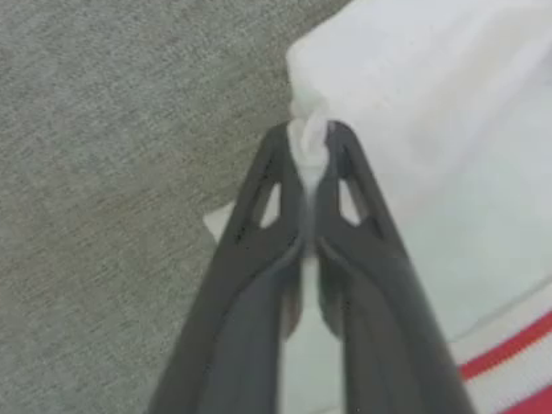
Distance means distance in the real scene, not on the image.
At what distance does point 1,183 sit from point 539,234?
118mm

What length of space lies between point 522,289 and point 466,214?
2.0 centimetres

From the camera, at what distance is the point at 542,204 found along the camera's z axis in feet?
0.438

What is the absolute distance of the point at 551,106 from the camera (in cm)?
12.8

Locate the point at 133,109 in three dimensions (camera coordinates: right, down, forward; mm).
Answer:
(-32, -21, 140)

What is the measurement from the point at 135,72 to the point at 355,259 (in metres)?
0.077

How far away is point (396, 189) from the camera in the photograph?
13.3 centimetres

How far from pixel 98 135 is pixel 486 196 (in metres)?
0.084

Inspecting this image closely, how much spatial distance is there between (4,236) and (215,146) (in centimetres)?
5.5

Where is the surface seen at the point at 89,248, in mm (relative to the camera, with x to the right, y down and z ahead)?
(-42, 9, 150)

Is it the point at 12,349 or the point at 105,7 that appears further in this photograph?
the point at 12,349

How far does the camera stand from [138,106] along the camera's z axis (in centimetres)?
14.0

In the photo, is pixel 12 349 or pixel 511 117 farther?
pixel 12 349

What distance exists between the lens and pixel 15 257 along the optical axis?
0.503ft

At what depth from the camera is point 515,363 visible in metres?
0.137

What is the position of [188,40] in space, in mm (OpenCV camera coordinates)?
(-19, -35, 134)

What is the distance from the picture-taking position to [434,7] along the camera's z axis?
125 mm

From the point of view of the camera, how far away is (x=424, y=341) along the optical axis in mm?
72

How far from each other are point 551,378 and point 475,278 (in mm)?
25

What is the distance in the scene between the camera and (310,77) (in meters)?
0.126
